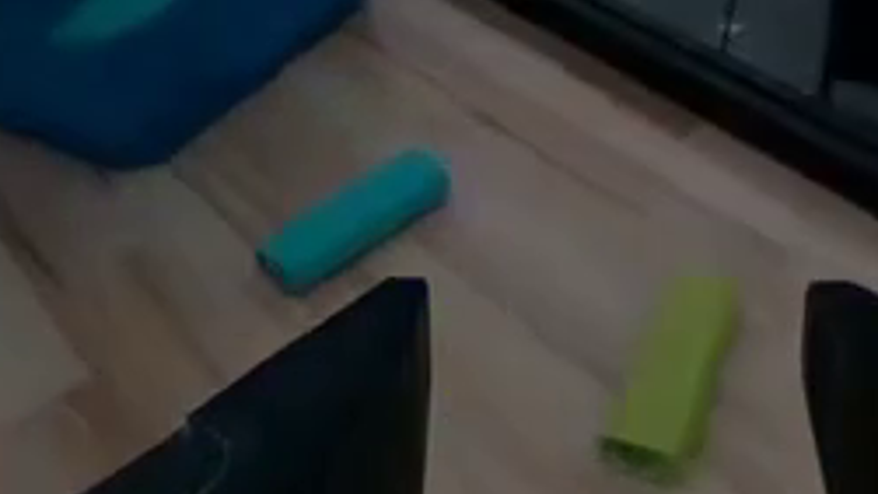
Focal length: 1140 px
Any idea how wide the lime-green block at (659, 425) is, in inches? Answer: About 1.0 in
